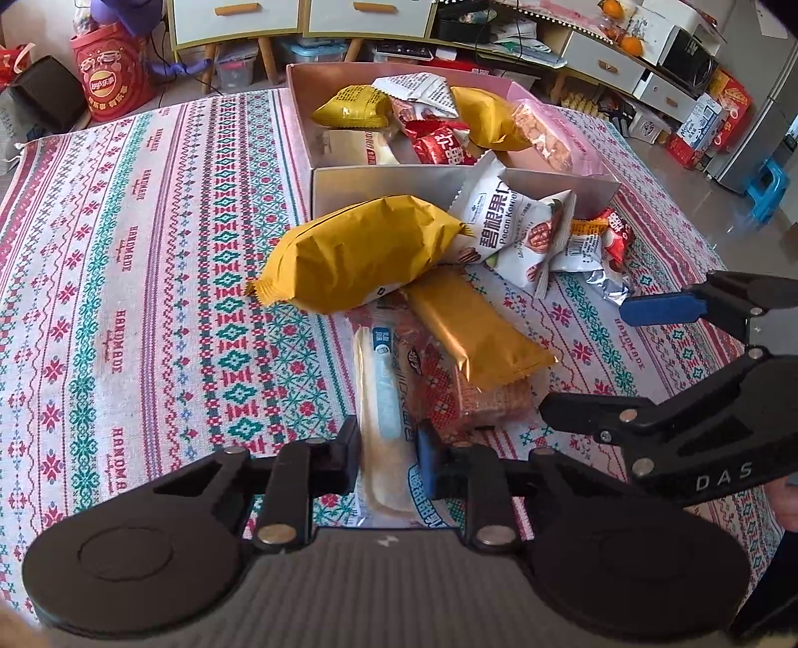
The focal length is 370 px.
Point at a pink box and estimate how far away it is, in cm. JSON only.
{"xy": [336, 187], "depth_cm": 19.5}
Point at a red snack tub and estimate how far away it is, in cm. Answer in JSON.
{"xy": [125, 81], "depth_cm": 72.1}
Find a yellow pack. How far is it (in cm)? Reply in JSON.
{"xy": [353, 255], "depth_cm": 16.2}
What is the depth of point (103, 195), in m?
0.215
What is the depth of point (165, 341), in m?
0.172
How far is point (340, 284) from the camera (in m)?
0.158
